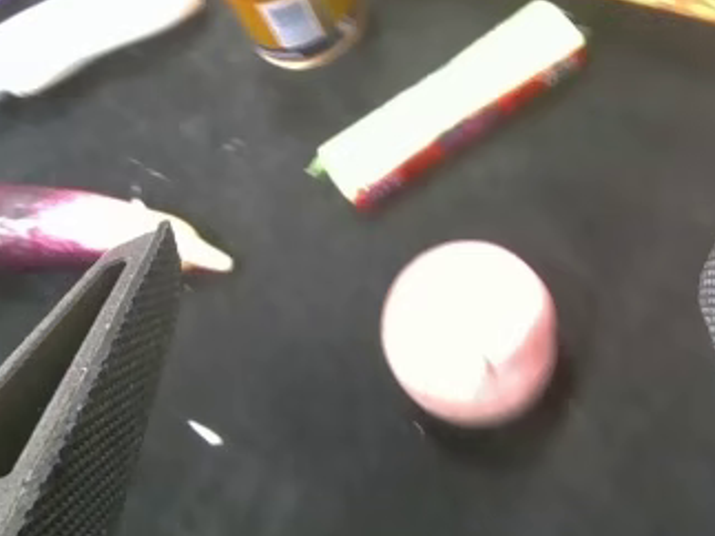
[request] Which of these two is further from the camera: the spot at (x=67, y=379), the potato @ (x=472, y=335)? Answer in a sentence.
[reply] The potato @ (x=472, y=335), it's more distant.
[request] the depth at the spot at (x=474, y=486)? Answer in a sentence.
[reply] I'd estimate 28.6 centimetres.
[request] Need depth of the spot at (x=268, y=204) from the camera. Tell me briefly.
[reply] Somewhere near 36.2 centimetres.
